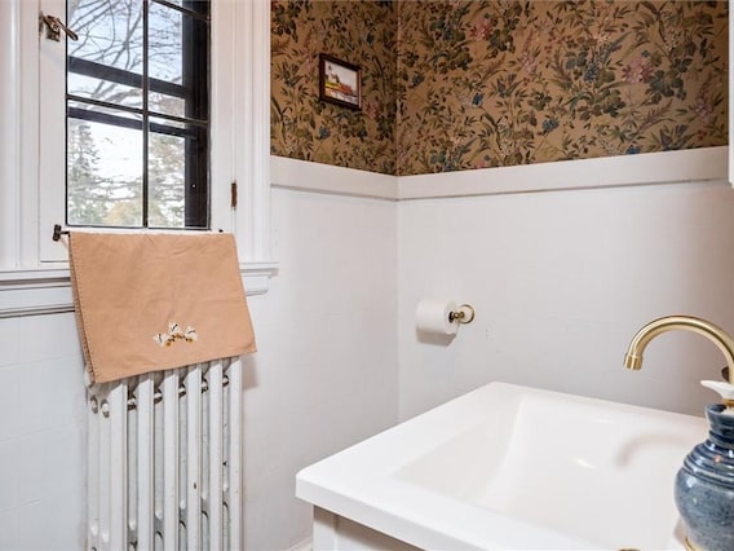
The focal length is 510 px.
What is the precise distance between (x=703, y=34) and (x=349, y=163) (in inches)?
42.3

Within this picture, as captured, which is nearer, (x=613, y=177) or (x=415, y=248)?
(x=613, y=177)

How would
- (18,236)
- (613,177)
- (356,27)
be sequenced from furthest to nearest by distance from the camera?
(356,27) > (613,177) > (18,236)

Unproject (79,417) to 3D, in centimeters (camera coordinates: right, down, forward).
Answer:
(-63, 31, 112)

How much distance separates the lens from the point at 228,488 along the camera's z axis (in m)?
1.30

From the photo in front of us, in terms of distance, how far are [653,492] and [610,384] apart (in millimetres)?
488

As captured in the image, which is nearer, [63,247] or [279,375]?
[63,247]

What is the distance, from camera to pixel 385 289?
1932mm

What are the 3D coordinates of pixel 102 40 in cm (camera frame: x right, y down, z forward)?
(-60, -54, 117)

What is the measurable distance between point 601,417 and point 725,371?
296 mm

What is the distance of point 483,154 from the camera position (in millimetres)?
1736

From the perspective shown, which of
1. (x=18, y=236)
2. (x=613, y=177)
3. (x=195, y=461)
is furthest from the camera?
(x=613, y=177)

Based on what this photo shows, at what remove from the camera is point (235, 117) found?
1.41 metres

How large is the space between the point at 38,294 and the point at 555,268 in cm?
137

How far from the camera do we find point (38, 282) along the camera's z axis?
1030 mm

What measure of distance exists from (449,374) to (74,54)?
4.75 ft

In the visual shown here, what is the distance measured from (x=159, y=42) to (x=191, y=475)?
1.06 m

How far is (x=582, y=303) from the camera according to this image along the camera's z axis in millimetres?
1536

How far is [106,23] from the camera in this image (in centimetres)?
118

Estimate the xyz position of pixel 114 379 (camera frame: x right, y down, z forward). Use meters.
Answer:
(-0.51, 0.21, 1.04)

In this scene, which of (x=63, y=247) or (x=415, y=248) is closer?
(x=63, y=247)

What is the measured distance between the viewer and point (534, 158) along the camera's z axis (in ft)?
5.31

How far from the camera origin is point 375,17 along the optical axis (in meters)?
1.87
